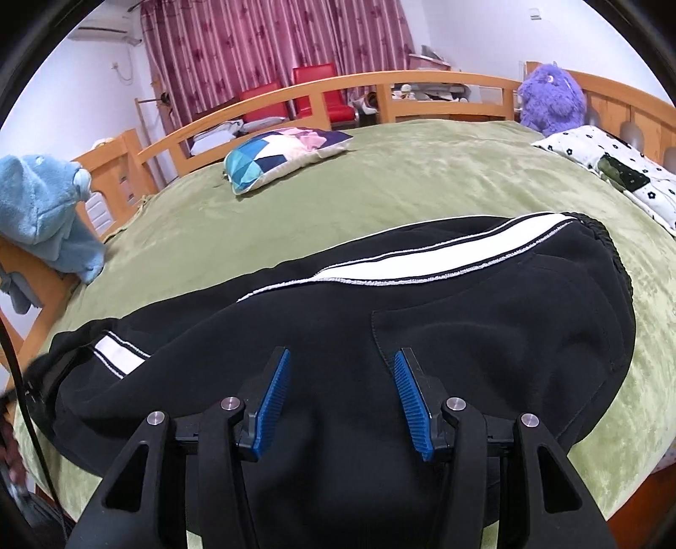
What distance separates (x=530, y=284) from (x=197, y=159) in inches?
48.16

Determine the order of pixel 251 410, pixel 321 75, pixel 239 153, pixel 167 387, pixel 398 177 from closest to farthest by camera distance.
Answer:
1. pixel 251 410
2. pixel 167 387
3. pixel 398 177
4. pixel 239 153
5. pixel 321 75

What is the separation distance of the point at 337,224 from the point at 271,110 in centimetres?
197.1

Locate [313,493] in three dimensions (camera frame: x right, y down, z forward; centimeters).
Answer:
(-1.4, 9.3, 9.0)

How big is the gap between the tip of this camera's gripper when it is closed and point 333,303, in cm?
5.6

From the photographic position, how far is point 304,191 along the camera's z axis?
0.51 metres

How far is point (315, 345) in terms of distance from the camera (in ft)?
0.51

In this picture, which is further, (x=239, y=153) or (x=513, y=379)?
(x=239, y=153)

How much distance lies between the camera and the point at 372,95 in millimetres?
1504

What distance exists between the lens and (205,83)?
153.7 cm

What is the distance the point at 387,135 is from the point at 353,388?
887mm

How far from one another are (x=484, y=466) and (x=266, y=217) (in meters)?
0.47

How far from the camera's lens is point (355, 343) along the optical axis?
15.8 centimetres

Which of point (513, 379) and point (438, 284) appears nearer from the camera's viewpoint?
point (513, 379)

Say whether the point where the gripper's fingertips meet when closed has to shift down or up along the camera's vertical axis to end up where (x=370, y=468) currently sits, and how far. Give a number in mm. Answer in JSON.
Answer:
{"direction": "down", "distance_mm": 47}

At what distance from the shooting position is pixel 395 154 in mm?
618

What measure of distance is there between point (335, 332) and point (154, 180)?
1.34m

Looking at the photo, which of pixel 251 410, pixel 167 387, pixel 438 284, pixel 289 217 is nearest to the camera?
pixel 251 410

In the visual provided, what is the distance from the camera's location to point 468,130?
2.592 feet

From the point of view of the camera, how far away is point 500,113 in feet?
2.94

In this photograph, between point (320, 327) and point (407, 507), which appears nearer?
point (407, 507)

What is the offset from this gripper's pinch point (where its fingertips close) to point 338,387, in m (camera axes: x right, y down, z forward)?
(-0.004, 0.020, 0.009)

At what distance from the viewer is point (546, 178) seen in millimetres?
420

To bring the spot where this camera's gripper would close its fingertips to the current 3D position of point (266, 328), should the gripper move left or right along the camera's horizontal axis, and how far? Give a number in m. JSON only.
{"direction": "left", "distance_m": 0.052}

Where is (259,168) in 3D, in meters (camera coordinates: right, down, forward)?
(-0.203, -0.287, 0.558)

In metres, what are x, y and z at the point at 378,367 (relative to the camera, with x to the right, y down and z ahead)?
(0.020, 0.046, 0.145)

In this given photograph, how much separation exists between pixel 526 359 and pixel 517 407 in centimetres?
3.0
